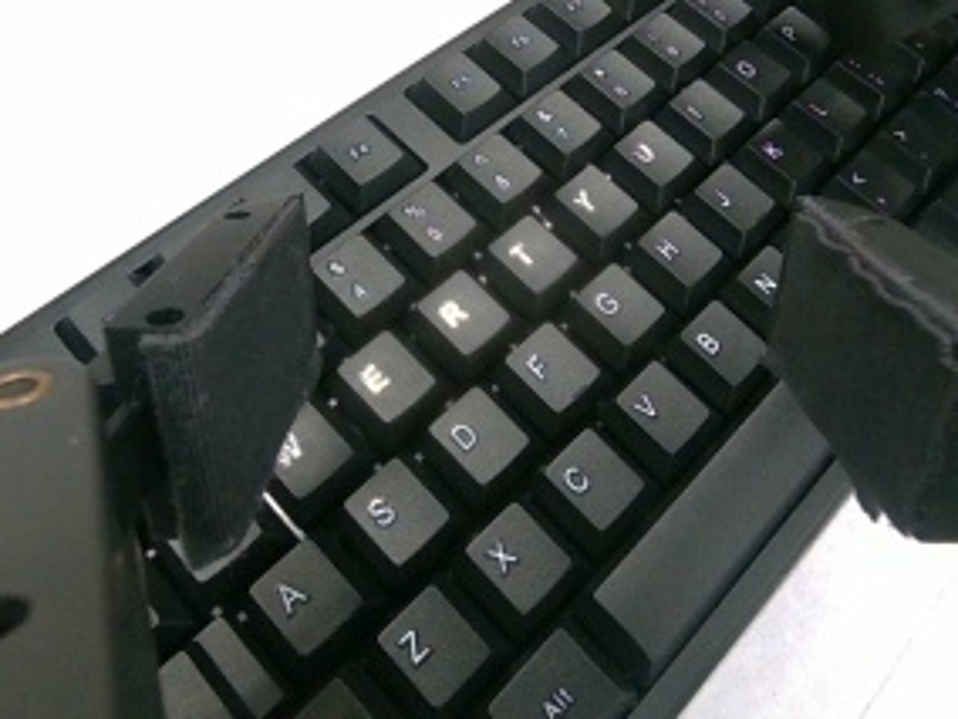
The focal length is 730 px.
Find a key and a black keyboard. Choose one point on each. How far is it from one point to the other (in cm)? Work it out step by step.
Key: pixel (656, 595), depth ≈ 12.0 cm
Black keyboard: pixel (558, 491), depth ≈ 12.5 cm
Difference in the image plane ≈ 2.3 cm
Depth difference = 12.5 − 12.0 = 0.5 cm
Distance = √(difference in the image plane² + depth difference²) = √(2.3² + 0.5²) = 2.4 cm
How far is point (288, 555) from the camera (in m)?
0.12
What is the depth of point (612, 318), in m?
0.14
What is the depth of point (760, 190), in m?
0.16
